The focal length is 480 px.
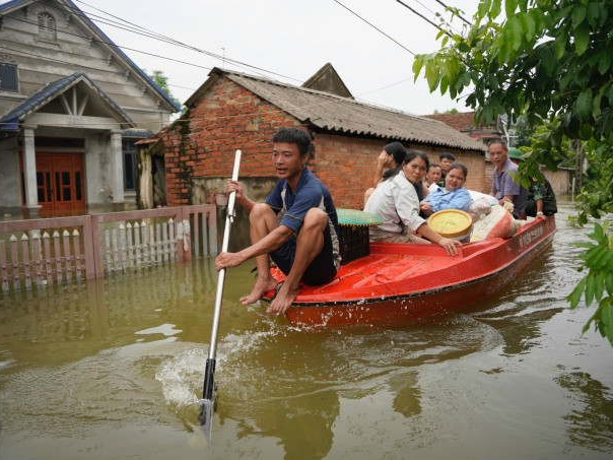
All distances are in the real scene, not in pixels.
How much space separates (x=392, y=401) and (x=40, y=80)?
56.5ft

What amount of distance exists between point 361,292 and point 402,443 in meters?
1.62

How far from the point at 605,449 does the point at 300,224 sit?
2441 mm

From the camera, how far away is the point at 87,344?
4.36 metres

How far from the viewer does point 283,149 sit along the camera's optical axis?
4.02 metres

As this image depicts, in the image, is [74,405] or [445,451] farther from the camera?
[74,405]

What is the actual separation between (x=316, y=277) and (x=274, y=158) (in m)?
1.12

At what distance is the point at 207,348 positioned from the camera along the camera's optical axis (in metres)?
4.16

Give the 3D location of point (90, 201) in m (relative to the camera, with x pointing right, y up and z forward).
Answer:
(-7.83, 1.03, 17.64)

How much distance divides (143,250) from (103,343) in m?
3.28

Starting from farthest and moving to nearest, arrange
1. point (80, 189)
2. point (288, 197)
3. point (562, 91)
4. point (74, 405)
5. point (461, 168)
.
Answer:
point (80, 189) → point (461, 168) → point (288, 197) → point (74, 405) → point (562, 91)

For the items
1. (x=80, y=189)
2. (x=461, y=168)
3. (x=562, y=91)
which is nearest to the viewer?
(x=562, y=91)

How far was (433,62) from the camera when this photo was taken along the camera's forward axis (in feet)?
8.54

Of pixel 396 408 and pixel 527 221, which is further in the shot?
pixel 527 221

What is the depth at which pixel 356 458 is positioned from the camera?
103 inches

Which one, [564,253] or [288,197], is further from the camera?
[564,253]

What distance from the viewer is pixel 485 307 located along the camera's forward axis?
5.45 metres

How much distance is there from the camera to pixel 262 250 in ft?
12.6

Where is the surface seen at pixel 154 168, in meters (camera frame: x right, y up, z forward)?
(-3.70, 1.51, 11.84)

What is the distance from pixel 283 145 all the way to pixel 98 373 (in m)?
2.28

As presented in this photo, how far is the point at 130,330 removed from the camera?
4.76 meters

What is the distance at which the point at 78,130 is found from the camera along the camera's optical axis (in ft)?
55.1

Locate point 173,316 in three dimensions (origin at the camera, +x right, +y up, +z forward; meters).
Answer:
(-1.44, -0.93, 5.24)
